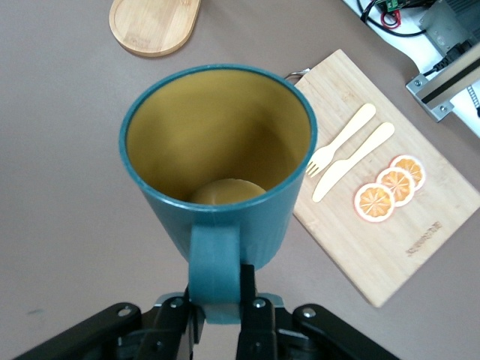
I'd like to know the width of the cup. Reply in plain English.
Approximately 2.7 in.
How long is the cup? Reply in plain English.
Roughly 4.0 in.
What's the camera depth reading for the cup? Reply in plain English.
I'd say 6.7 in.
